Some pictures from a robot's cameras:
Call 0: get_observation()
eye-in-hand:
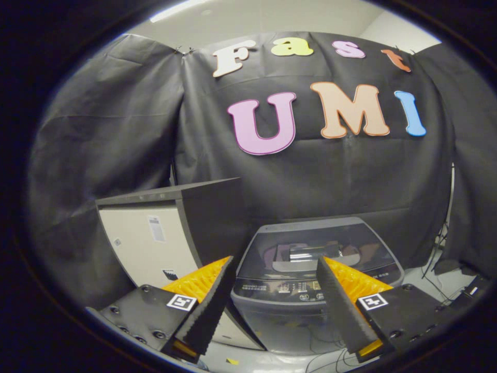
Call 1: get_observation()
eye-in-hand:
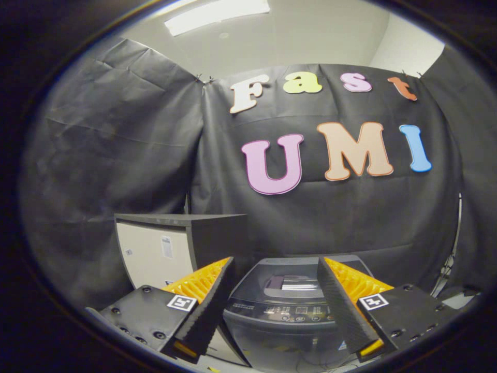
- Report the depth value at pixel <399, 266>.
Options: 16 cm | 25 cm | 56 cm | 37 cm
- 37 cm
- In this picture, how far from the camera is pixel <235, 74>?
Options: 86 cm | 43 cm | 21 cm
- 86 cm
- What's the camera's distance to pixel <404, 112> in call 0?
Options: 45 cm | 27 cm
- 45 cm
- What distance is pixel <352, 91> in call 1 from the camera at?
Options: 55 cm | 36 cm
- 55 cm
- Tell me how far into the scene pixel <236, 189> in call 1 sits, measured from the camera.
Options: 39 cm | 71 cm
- 71 cm
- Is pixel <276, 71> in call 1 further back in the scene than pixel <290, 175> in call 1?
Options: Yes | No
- Yes
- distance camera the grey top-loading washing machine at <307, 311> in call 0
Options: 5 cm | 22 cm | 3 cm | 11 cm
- 22 cm
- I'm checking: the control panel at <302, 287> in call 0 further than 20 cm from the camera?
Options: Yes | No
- Yes
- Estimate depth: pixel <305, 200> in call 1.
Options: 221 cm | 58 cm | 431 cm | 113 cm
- 58 cm
